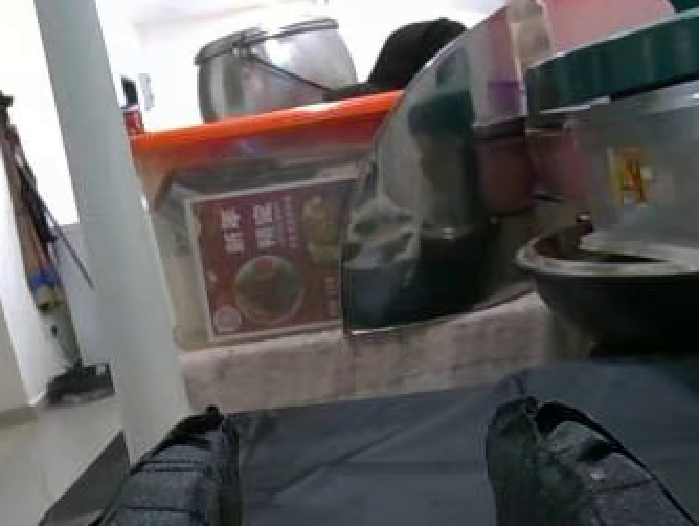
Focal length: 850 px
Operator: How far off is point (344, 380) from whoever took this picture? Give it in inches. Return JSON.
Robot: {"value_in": 42.0}
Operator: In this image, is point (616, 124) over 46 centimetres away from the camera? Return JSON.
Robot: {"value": true}
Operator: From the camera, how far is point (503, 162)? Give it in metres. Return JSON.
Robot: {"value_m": 1.135}
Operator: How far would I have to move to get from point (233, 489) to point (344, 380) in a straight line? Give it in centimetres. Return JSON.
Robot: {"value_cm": 97.5}
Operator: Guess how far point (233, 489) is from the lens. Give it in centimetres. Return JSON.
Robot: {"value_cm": 9.8}
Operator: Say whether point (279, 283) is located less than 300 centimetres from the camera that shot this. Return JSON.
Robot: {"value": true}
